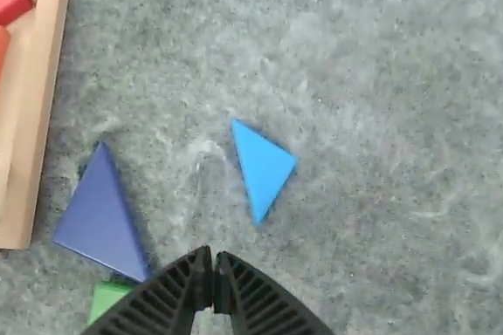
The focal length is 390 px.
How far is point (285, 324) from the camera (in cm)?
9.6
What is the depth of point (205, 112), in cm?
18.3
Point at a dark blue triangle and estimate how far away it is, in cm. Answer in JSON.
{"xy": [97, 228], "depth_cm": 16.9}
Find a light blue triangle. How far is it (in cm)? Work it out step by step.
Pixel: (267, 165)
Edge pixels: (242, 173), (296, 160)
Size in pixels = √((296 − 242)² + (173 − 160)²) = 56 px
Physical size ≈ 2.5 cm
Depth = focal length × physical size ÷ size in pixels = 390 × 2.5 ÷ 56 = 17.4 cm
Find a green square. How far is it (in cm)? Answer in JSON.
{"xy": [108, 293], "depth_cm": 16.7}
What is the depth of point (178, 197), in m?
0.179
